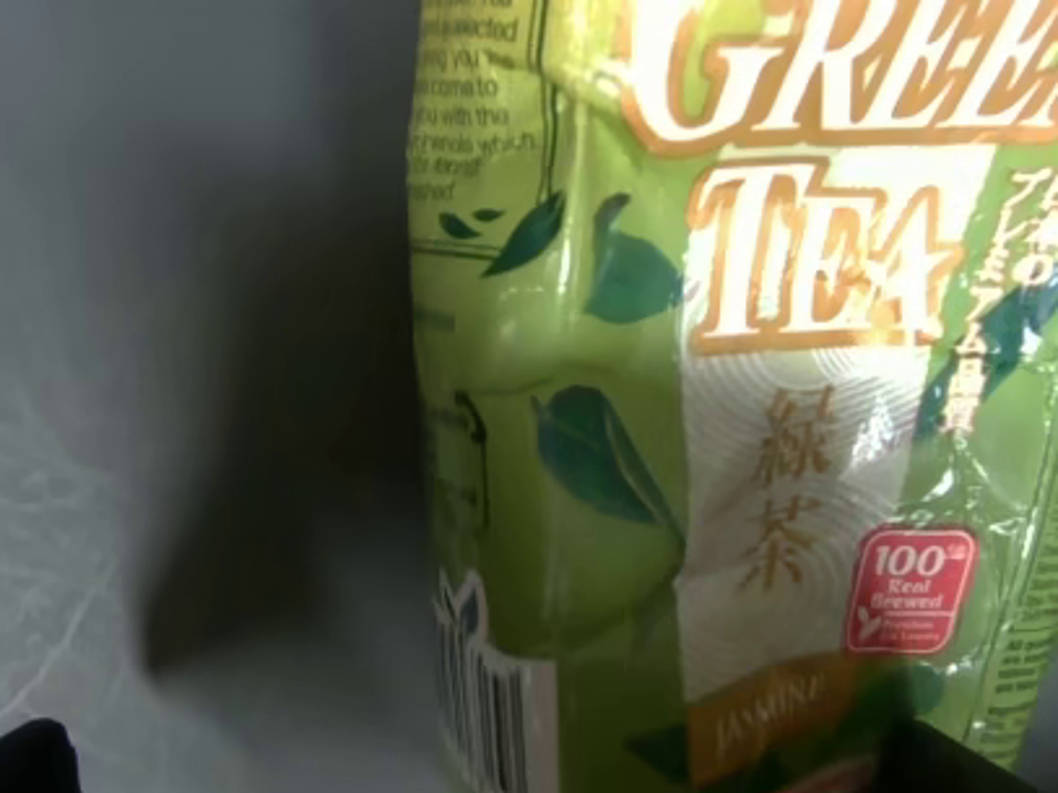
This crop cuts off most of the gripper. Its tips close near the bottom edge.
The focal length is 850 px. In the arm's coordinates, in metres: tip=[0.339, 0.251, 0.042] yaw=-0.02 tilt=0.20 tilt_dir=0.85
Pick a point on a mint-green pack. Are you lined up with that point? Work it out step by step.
Mint-green pack: pixel (804, 222)
Going straight down, the gripper lands at: (449, 770)
Offset right in the picture ≈ 0.025 m
Offset up in the picture ≈ 0.061 m
Picture right, in the arm's axes = (cos(yaw), sin(yaw)) = (cos(-0.02), sin(-0.02)) = (1.000, -0.020)
Picture up, in the arm's axes = (-sin(yaw), cos(yaw)) = (0.020, 1.000)
Move = offset right × picture right + offset up × picture up = 0.025 × (1.000, -0.020) + 0.061 × (0.020, 1.000) = (0.026, 0.060) m
Goal = tip + move = (0.339, 0.251) + (0.026, 0.060) = (0.365, 0.311) m
Distance to move = √(0.026² + 0.060²) = 0.065 m
Lined up (within 0.02 m)? 0.065 ≥ 0.02, so no
